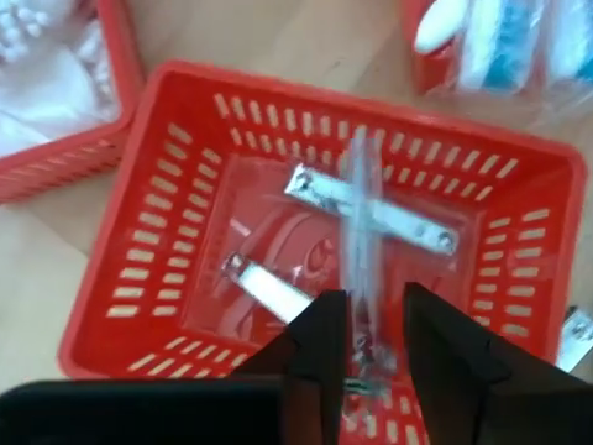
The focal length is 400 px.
- Please report the distance between the lens and the point at (475, 331).
1: 7.1 cm
2: 3.9 cm
- 1
- Next: the point at (263, 115) or the point at (408, 48), which is closer to the camera?
1: the point at (408, 48)
2: the point at (263, 115)
- 2
- how far away is the point at (222, 308) from the camera in this shot
1: 19.3 cm
2: 35.6 cm
- 1
- Which lies at a shorter distance from the camera: the point at (241, 27) or the point at (437, 48)?
1: the point at (241, 27)
2: the point at (437, 48)
- 2
- please estimate depth for the point at (302, 172)
1: 34.5 cm
2: 18.8 cm
- 2
- The point at (263, 115) and the point at (408, 48): distance?
1: 18.9 cm
2: 9.1 cm
3: 39.3 cm
- 2
- what's the real distance the point at (437, 48) to the point at (241, 27)
1: 23.8 cm
2: 11.9 cm
3: 16.8 cm
- 2
